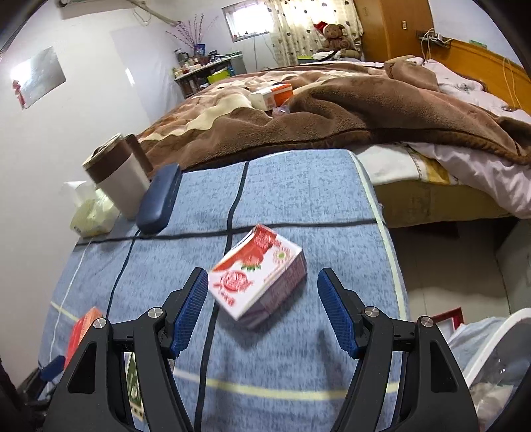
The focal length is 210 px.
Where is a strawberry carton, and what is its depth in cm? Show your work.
Position in the image: (261, 277)
Edges: (224, 310), (290, 241)
Apparent span = √((290 - 224)² + (310 - 241)²) = 95 px
True span ≈ 7.0 cm
Distance = focal length · true span / apparent span = 210 · 7.0 / 95 = 15.5 cm
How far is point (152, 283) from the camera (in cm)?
20.4
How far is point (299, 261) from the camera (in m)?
0.150
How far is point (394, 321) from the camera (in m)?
0.068
